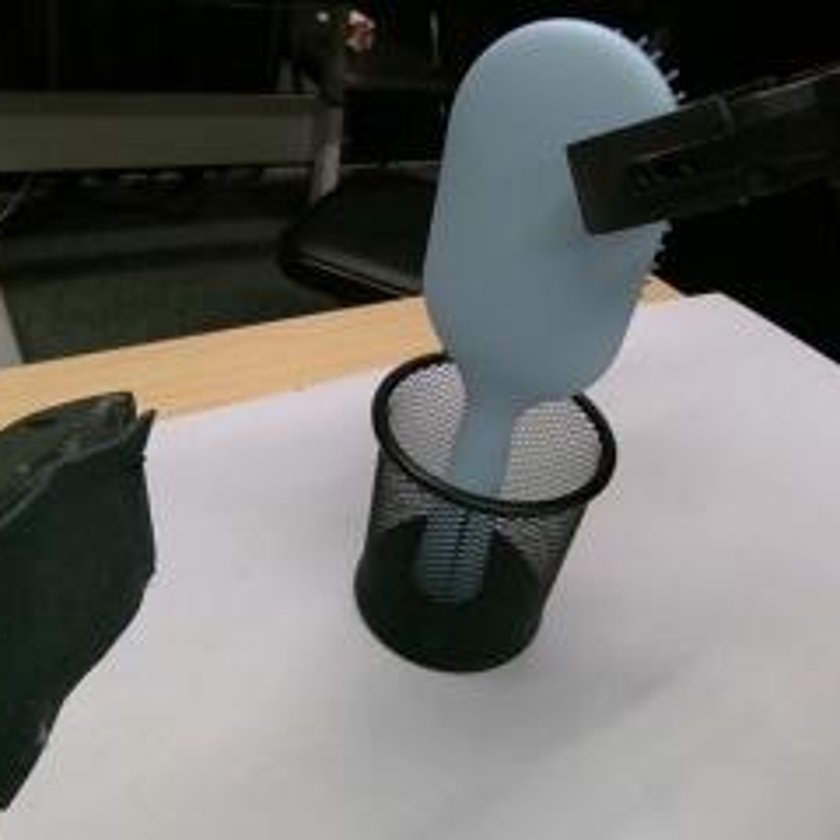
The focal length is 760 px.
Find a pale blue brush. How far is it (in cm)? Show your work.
Position in the image: (533, 285)
Opposite edges: (433, 242), (643, 277)
Size in the image = √((643 - 433)² + (277 - 242)²) = 213 px
Physical size ≈ 6.6 cm
Distance from the camera = focal length · physical size / size in the image = 760 · 6.6 / 213 = 23.5 cm
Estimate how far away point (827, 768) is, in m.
0.303
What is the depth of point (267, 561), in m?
0.331
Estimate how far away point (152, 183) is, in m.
2.058
